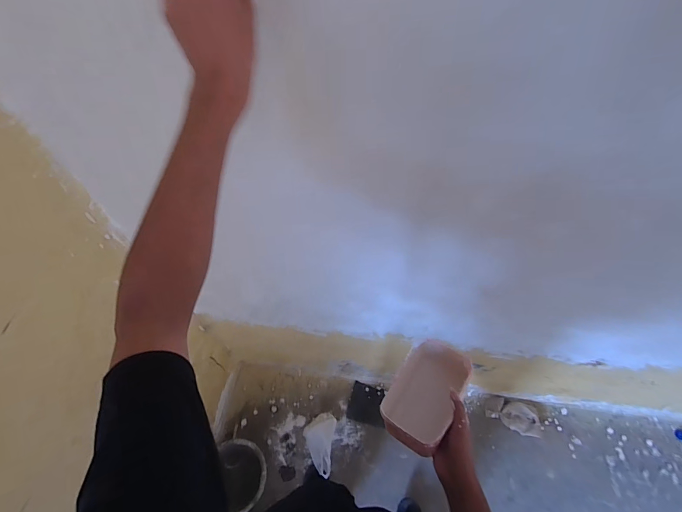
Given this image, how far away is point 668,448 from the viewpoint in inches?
57.42

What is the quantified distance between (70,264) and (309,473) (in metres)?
1.191

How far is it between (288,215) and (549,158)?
0.707 metres

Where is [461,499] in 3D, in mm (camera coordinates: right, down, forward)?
(183, 369, 526)

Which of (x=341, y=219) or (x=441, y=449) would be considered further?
(x=341, y=219)

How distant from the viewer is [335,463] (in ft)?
4.769

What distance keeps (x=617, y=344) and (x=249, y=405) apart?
1.410m

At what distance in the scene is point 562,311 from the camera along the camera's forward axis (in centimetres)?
102.8

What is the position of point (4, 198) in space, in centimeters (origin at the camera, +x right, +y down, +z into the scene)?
(-56.6, -9.6, 58.1)

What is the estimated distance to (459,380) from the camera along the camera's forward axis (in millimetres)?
657

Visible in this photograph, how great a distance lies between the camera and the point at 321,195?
0.844m

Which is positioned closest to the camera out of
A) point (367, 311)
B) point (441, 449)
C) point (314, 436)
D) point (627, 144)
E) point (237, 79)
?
point (237, 79)

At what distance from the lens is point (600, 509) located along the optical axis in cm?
138.6

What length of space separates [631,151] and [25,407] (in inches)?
50.70

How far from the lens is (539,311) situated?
107.8 cm

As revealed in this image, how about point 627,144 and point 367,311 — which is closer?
point 627,144

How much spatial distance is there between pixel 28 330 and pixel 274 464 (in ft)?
3.787

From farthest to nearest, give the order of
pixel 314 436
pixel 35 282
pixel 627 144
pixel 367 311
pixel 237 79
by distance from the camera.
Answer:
pixel 314 436, pixel 367 311, pixel 627 144, pixel 35 282, pixel 237 79

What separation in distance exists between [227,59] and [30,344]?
2.169 feet

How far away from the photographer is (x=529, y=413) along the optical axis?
5.020 ft

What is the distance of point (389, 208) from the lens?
78.4 centimetres

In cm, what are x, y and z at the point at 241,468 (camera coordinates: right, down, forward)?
(-37.1, 79.3, 128.8)

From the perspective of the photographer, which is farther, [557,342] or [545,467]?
[545,467]
